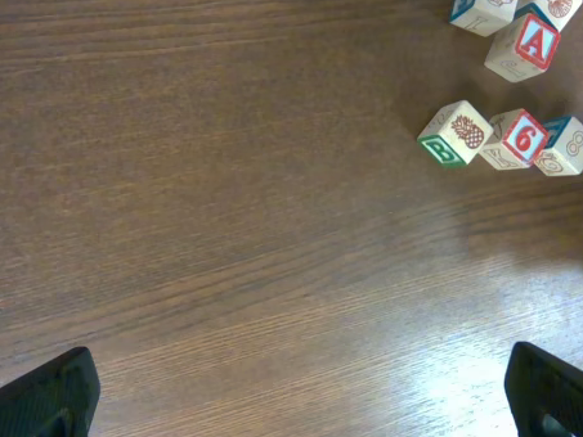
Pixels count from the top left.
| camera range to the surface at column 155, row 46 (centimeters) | 26 |
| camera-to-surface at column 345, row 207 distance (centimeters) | 28 |
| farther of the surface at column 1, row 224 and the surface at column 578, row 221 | surface at column 578, row 221 |
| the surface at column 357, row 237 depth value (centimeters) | 29 |
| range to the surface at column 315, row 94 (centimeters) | 28 |
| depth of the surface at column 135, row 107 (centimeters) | 25 |
